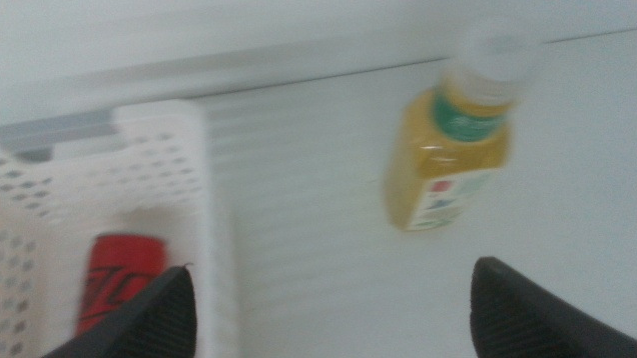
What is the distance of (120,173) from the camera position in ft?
1.023

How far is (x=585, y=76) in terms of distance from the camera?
17.44 inches

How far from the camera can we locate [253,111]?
0.439 metres

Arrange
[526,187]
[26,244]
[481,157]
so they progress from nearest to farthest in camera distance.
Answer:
1. [481,157]
2. [26,244]
3. [526,187]

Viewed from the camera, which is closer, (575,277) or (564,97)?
(575,277)

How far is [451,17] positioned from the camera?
411 millimetres

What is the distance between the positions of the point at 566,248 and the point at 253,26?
1.041ft

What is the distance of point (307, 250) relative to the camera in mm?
381

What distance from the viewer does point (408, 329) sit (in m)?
0.353

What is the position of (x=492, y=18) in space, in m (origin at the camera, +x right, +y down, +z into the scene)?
(0.159, -0.147, 0.418)

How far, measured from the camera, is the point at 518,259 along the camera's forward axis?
0.370 metres

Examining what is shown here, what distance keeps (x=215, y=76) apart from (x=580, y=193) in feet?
1.129

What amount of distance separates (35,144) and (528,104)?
409 millimetres

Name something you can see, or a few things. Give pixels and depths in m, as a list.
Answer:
- yellow tea bottle [454,149]: 0.260 m
- bin wall [173,159]: 0.304 m
- red can [118,284]: 0.304 m

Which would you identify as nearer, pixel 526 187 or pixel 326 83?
pixel 526 187

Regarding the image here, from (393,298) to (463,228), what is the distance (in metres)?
0.084

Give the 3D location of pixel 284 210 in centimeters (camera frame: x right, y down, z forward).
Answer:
(-2.9, 2.8, 39.6)

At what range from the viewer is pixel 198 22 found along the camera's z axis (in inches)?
14.35
